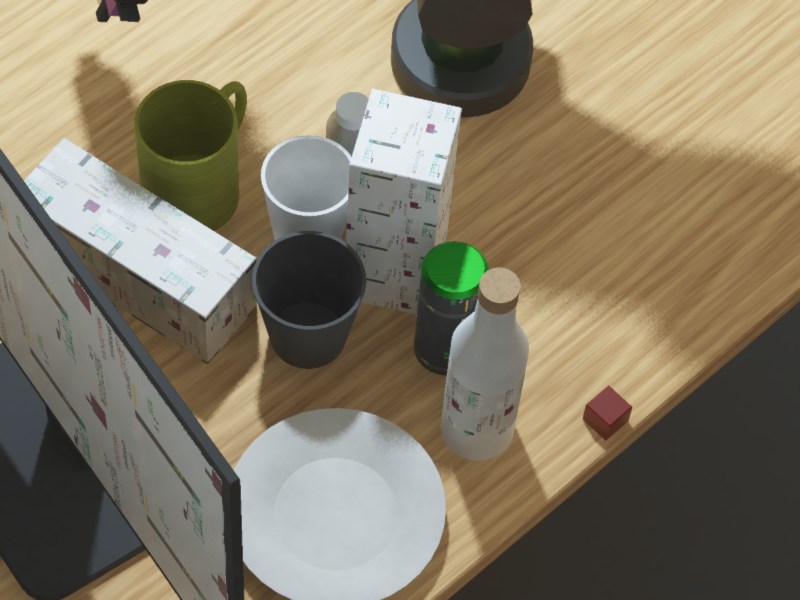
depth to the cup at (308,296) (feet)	6.5
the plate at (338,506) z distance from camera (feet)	6.2
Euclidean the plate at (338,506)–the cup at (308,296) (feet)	0.6
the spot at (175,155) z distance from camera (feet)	6.7
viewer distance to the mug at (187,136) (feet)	6.7
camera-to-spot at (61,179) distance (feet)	6.4
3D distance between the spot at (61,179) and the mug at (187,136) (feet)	0.4
